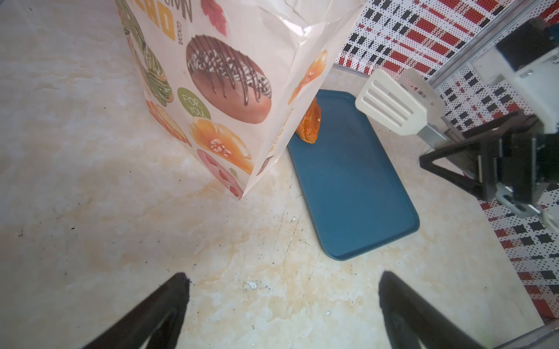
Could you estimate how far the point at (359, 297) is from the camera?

32.9 centimeters.

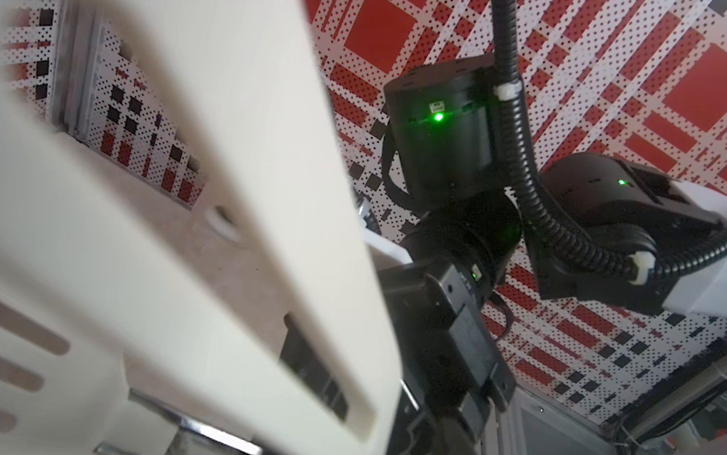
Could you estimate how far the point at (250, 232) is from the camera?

4.5 centimeters.

